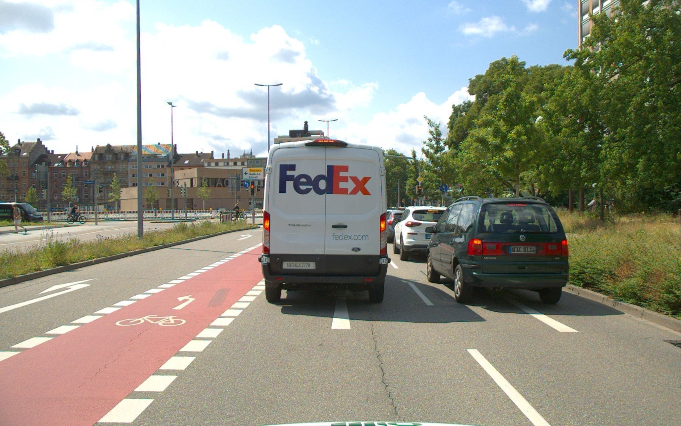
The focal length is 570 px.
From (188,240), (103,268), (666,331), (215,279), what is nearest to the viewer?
(666,331)

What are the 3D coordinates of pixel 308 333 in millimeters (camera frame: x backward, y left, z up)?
(-8581, 568, -1774)

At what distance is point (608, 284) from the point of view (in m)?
9.55

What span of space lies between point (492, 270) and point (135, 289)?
6566 mm

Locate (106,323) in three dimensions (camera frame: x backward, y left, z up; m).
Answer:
(-7.72, 3.23, -1.47)

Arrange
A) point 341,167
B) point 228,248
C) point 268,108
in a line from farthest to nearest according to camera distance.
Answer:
1. point 268,108
2. point 228,248
3. point 341,167

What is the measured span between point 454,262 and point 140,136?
15869 mm

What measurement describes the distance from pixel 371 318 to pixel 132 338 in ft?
10.7

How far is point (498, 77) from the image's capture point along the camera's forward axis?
17930mm

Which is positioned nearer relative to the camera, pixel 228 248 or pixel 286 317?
pixel 286 317

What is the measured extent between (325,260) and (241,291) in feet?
9.64

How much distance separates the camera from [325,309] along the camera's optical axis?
9048 mm

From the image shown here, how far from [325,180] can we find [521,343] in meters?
3.65

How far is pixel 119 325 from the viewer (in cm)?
756

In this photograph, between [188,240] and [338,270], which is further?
[188,240]

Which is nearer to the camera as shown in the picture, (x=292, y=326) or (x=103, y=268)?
(x=292, y=326)

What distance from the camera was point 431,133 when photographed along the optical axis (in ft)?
105

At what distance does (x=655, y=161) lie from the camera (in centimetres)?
2569

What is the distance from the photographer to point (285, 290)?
9.69 meters

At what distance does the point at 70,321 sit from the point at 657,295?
8.41 meters

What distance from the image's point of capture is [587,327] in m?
7.69

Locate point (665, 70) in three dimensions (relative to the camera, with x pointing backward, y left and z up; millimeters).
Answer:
(-24900, -13893, 5756)

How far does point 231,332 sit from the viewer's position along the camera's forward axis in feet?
23.6
